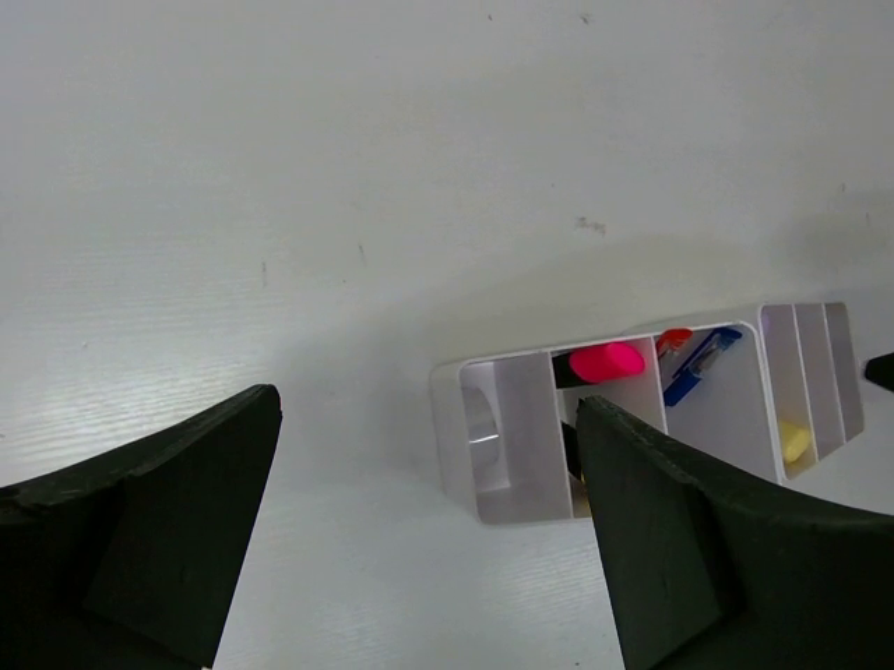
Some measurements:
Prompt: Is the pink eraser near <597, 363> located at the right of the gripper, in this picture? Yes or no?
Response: yes

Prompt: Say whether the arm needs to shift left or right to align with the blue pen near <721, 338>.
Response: right

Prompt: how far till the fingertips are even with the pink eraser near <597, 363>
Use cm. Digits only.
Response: 9.9

